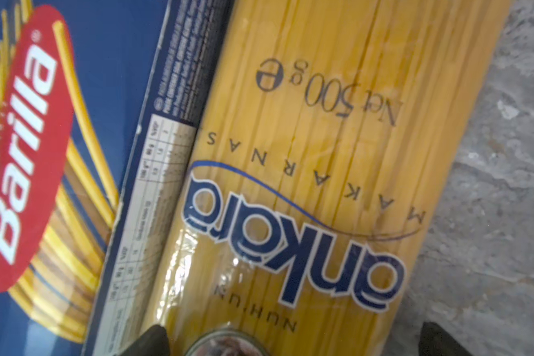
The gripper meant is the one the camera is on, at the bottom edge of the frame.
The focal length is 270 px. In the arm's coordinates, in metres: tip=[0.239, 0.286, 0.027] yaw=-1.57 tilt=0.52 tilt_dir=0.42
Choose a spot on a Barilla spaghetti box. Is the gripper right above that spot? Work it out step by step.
Barilla spaghetti box: at (109, 20)
Where the gripper would land: (289, 339)
Offset right in the picture: about -0.047 m
Offset up in the picture: about 0.094 m
Picture right, in the arm's axes = (cos(yaw), sin(yaw)) = (cos(-1.57), sin(-1.57)) = (0.001, -1.000)
Picture up, in the arm's axes = (-sin(yaw), cos(yaw)) = (1.000, 0.001)
Move = offset right * picture right + offset up * picture up = -0.047 * (0.001, -1.000) + 0.094 * (1.000, 0.001) = (0.094, 0.047) m
New position = tip + move = (0.239, 0.286) + (0.094, 0.047) = (0.333, 0.333) m
Distance to move = sqrt(0.094^2 + 0.047^2) = 0.105 m
Lined up (within 0.02 m)? 0.105 >= 0.02, so no
